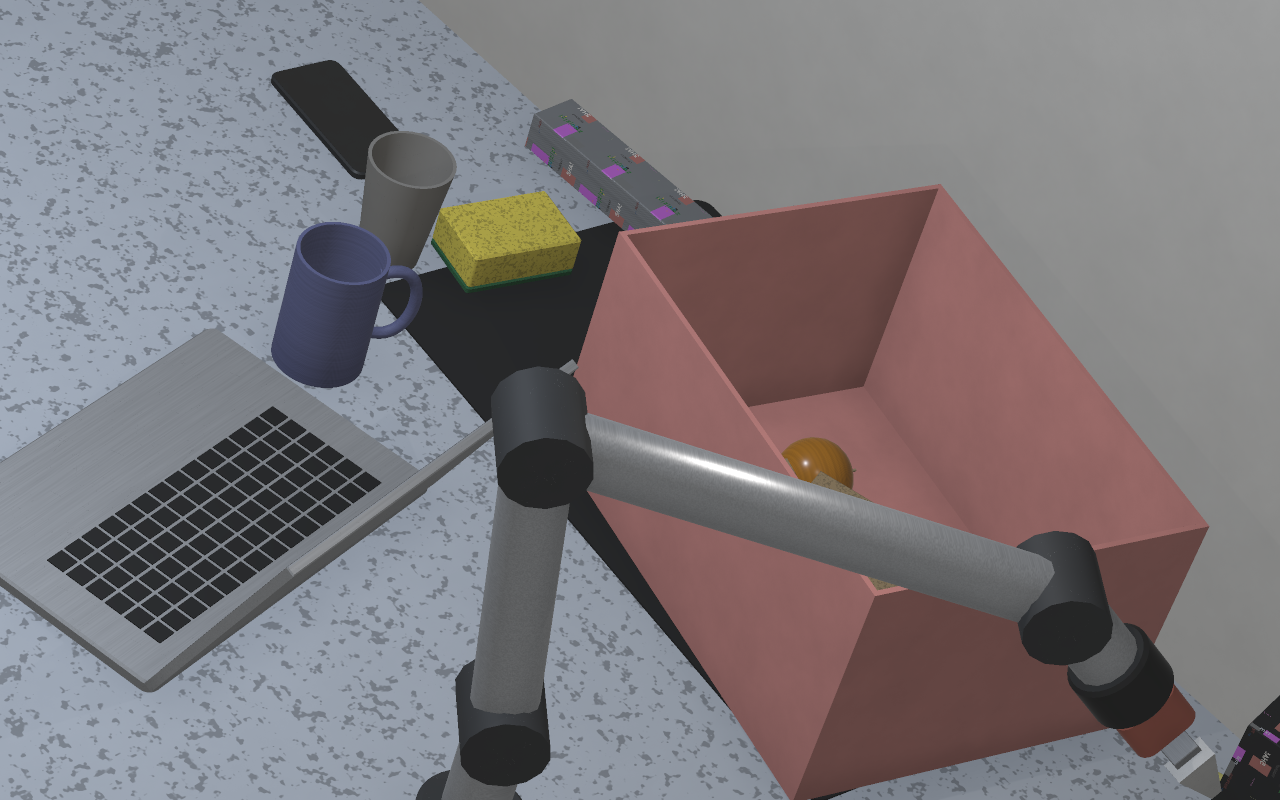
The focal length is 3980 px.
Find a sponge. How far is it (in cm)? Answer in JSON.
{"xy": [505, 241], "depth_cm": 329.4}
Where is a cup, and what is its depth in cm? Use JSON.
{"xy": [405, 191], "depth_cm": 322.2}
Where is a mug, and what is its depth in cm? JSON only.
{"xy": [336, 304], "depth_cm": 310.9}
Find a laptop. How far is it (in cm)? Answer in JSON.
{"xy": [193, 506], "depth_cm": 301.2}
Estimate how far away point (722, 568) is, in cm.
298.6
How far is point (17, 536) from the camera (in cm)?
294.4
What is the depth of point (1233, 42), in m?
3.369
